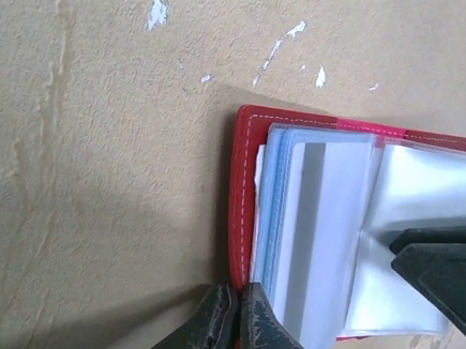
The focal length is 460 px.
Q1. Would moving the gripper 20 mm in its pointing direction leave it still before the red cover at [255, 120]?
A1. Yes.

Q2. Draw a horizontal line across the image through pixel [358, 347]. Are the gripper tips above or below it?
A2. Above.

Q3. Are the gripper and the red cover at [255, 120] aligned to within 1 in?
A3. No.

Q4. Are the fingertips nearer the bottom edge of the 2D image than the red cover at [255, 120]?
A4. Yes.

